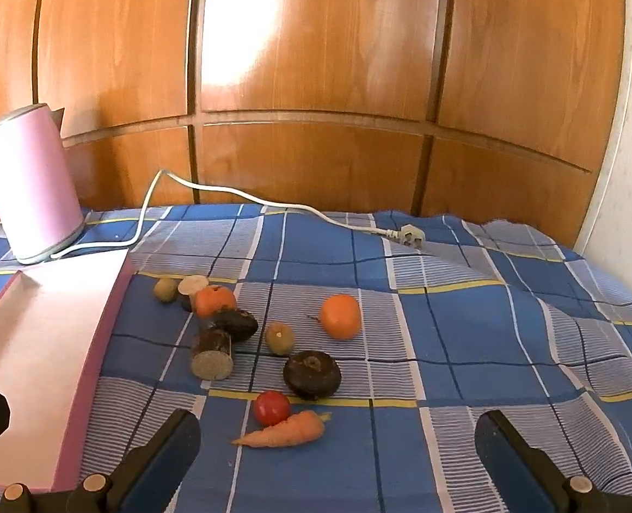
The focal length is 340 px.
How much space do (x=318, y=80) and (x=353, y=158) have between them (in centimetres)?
14.1

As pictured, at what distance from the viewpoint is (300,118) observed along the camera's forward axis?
1.665 feet

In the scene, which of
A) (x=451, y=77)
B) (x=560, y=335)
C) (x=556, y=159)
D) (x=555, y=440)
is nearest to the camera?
(x=555, y=440)

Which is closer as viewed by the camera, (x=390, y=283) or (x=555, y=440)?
(x=555, y=440)

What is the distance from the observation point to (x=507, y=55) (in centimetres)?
41.4

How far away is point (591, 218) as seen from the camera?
0.526 m

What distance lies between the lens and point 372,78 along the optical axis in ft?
1.521

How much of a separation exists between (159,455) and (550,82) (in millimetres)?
676

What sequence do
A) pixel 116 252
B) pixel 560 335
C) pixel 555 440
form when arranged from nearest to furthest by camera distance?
pixel 555 440, pixel 560 335, pixel 116 252

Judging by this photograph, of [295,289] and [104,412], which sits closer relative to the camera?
[104,412]

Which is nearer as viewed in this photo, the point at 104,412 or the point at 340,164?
the point at 104,412

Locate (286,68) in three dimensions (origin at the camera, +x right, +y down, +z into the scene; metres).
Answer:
(-0.049, -0.295, 0.461)

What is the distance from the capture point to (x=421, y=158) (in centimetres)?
52.4

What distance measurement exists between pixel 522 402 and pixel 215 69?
592 mm

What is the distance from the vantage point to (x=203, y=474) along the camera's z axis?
0.556ft

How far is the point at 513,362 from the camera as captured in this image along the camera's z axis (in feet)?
0.892

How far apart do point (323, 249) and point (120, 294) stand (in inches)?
9.77

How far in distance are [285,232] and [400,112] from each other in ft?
0.870

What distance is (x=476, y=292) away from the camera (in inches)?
13.31

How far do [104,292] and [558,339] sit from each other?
0.507 meters

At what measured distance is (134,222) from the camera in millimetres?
492

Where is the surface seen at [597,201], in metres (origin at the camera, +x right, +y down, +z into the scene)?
(0.572, -0.146, 0.506)

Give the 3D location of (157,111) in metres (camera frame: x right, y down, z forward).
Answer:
(-0.271, -0.258, 0.491)
